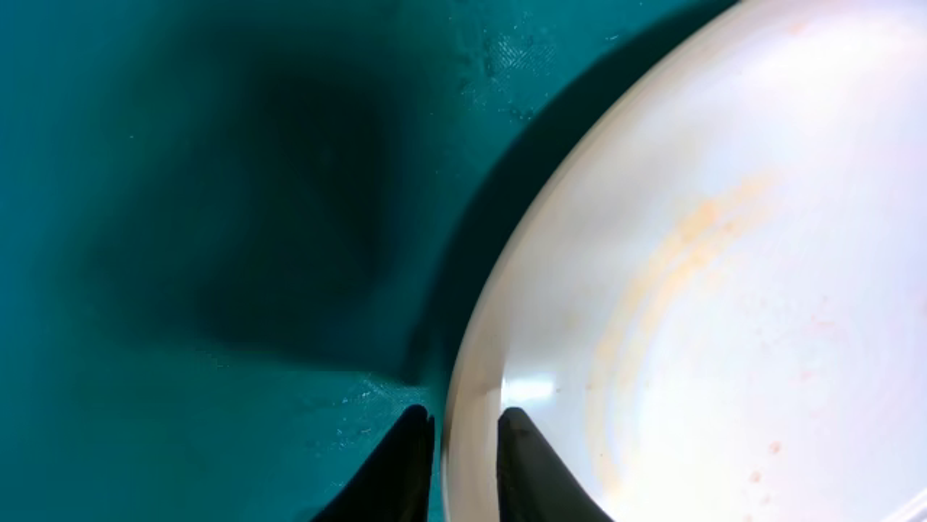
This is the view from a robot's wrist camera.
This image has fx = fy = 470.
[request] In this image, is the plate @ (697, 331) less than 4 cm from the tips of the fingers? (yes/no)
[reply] no
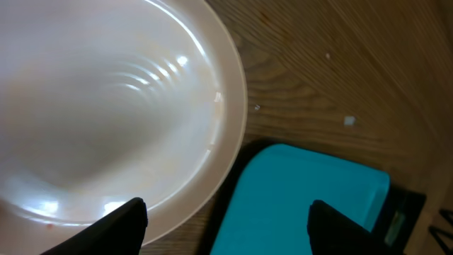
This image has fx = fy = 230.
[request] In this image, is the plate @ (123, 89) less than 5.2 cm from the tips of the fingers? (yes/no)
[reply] no
